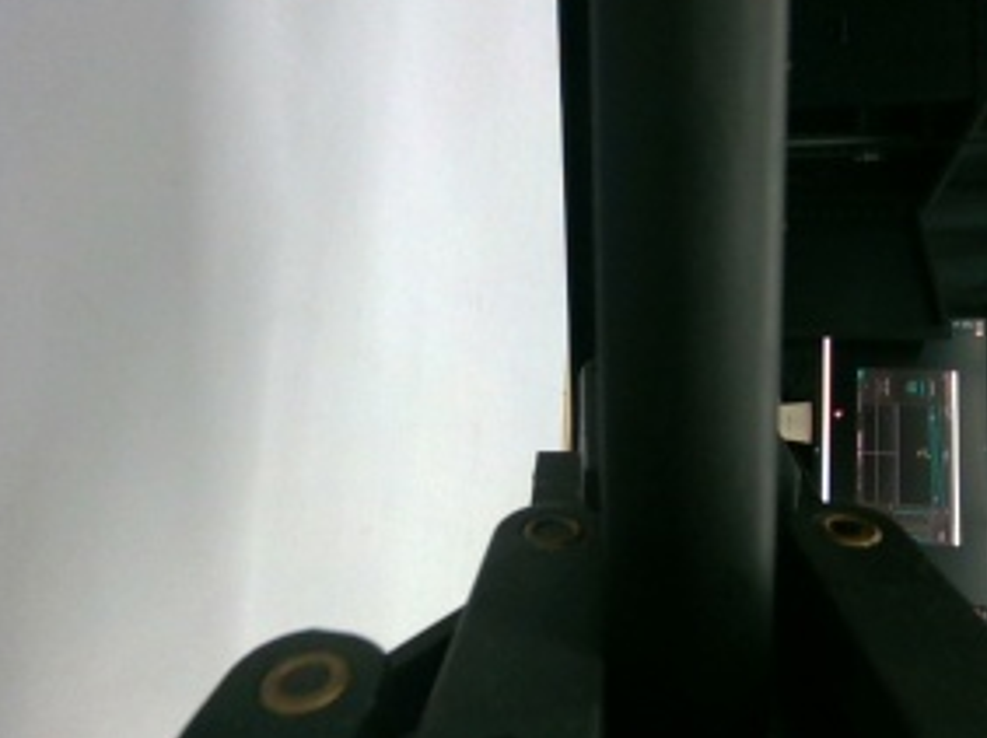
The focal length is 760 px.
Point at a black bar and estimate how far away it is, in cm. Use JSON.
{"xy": [684, 5], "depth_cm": 4.7}
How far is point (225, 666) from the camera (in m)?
0.178
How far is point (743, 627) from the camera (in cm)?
5.7
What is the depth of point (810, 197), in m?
2.082
